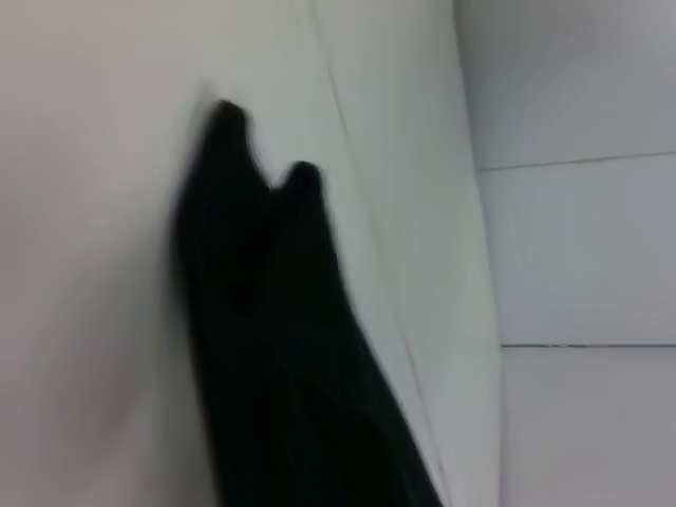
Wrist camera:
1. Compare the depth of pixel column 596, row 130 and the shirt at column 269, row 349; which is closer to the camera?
The shirt at column 269, row 349
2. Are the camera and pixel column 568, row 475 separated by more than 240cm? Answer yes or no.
No
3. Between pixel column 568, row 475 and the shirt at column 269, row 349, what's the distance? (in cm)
97.8cm
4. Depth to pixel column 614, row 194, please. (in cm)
104.6cm
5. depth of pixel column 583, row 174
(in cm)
103.7cm
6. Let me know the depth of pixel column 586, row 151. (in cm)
101.2cm
